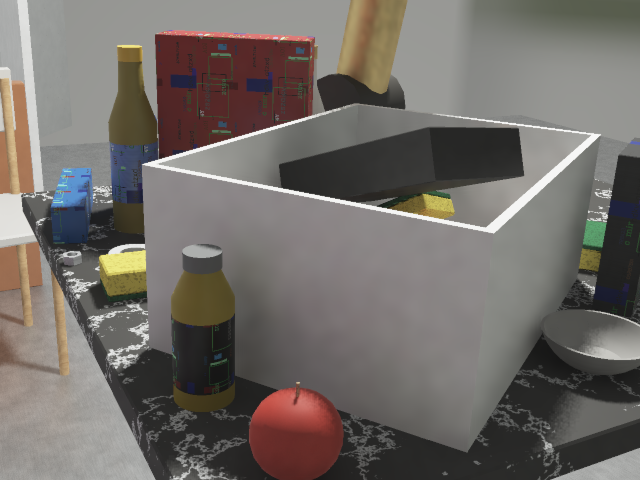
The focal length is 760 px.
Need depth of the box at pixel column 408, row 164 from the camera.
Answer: 64.6 centimeters
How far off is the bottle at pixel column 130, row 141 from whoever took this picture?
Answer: 93.3 centimeters
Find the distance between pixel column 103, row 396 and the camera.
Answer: 215.4 centimeters
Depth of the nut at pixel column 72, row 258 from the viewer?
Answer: 86.0 centimeters
